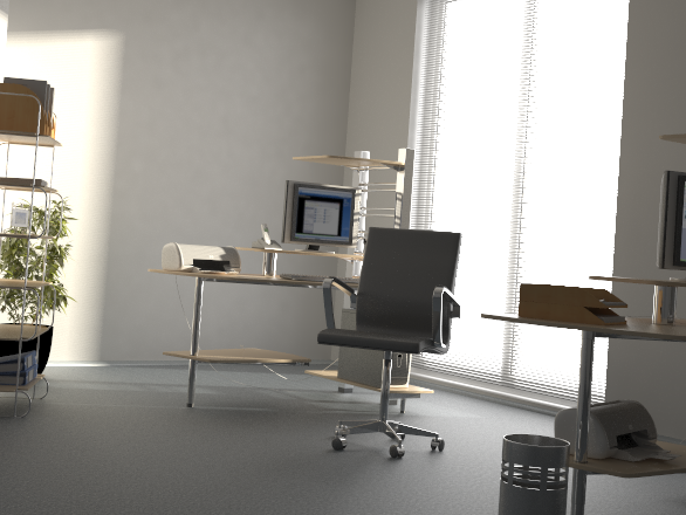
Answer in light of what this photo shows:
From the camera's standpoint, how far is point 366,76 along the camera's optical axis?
321 inches

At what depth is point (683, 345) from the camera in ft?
18.5

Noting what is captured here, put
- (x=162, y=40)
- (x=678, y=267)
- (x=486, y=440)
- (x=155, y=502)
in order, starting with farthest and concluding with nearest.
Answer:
1. (x=162, y=40)
2. (x=486, y=440)
3. (x=678, y=267)
4. (x=155, y=502)

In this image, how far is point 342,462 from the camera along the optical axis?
14.9 ft

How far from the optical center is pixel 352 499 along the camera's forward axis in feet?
12.8

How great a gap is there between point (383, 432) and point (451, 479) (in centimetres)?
65

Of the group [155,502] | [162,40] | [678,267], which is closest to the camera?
[155,502]

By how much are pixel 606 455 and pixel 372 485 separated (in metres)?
1.04

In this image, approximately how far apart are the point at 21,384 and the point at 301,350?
3.26 meters

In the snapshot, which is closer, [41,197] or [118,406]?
[118,406]

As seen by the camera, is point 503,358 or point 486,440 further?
point 503,358

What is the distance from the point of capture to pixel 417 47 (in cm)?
770

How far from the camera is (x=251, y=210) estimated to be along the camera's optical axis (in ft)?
25.8

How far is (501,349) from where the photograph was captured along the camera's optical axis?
7037mm

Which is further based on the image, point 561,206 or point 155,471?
point 561,206

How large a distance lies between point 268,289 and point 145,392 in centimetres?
202

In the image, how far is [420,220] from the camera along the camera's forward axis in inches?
305

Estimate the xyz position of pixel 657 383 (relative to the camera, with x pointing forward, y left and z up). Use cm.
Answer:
(576, -173, -69)

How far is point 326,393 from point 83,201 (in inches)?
84.2

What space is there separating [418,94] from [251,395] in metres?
2.72

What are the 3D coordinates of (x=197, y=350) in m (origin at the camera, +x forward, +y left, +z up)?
(5.73, 0.80, -0.51)

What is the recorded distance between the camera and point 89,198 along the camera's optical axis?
281 inches

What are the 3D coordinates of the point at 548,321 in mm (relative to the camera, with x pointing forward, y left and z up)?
(3476, -685, -212)
